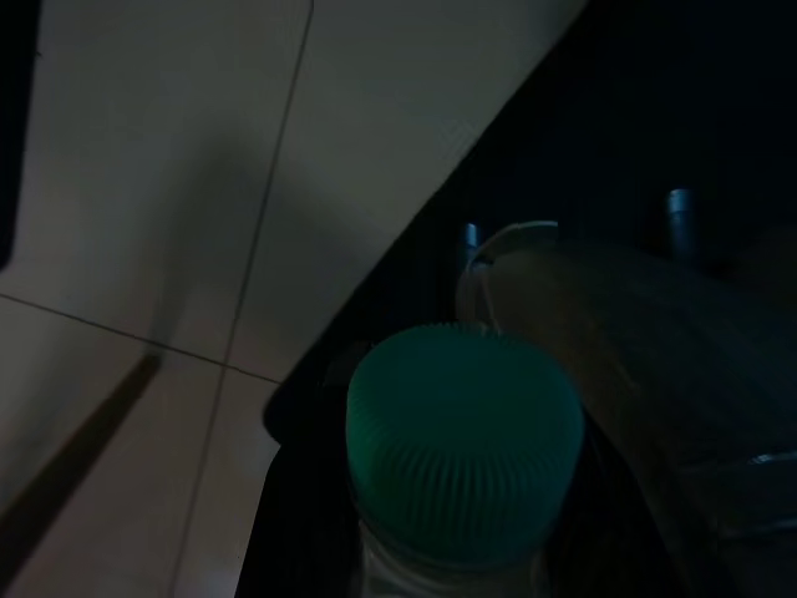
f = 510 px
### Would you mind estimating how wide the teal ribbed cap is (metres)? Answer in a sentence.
The breadth of the teal ribbed cap is about 0.030 m.

